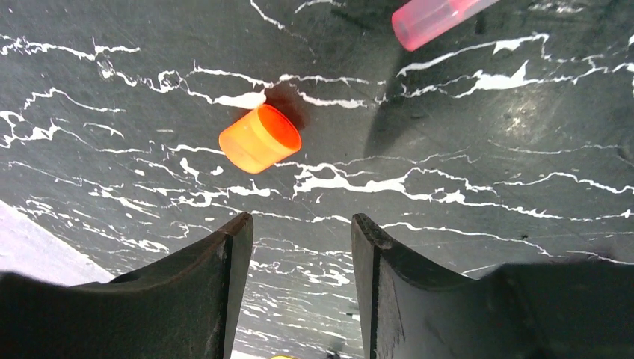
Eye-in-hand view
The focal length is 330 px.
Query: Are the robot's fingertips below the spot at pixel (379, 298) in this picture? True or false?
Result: false
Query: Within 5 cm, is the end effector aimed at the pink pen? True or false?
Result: false
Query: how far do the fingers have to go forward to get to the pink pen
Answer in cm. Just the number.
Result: 1.0
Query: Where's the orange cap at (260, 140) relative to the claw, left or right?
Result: left
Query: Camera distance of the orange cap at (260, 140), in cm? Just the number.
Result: 13.9
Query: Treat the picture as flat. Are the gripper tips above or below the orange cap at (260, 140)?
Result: below
